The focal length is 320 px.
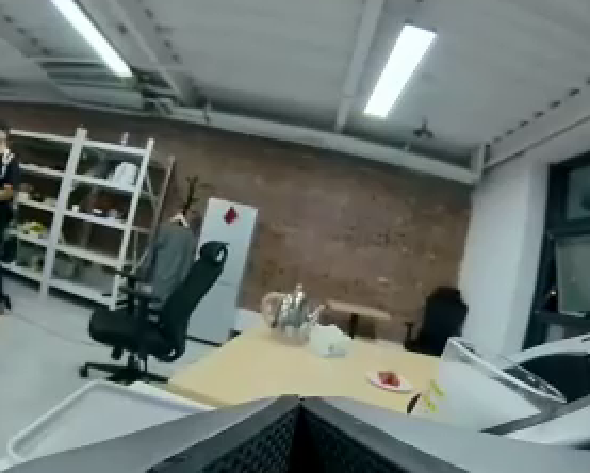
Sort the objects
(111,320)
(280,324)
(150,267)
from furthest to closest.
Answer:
(150,267) → (111,320) → (280,324)

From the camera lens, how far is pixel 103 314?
1.836 m

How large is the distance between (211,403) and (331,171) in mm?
3460

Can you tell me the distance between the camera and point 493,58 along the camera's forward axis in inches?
79.51

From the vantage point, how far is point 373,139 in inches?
152.05

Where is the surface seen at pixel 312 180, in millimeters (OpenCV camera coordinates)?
(206, -682, 3834)

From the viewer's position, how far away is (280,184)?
12.570ft

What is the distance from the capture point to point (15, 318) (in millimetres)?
2235

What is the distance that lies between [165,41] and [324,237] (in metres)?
2.734

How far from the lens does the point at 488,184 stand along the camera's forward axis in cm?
343.3

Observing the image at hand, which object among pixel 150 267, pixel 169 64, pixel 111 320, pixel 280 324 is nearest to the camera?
pixel 280 324

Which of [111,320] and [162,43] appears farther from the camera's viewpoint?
[162,43]

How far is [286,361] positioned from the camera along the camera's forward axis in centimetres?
103.6

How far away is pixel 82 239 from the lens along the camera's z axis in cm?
361.9

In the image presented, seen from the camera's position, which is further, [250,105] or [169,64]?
[250,105]

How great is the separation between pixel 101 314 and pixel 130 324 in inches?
9.66

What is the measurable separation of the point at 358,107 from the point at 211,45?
164.6 centimetres

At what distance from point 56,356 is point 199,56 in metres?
3.010

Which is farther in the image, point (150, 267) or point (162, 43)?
point (150, 267)

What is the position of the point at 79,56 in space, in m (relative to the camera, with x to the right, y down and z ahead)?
(-2.538, -2.140, 3.104)

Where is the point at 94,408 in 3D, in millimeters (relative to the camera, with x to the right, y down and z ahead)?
(-328, 282, 441)

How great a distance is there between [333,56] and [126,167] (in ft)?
8.003

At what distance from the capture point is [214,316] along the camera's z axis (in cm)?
319.8
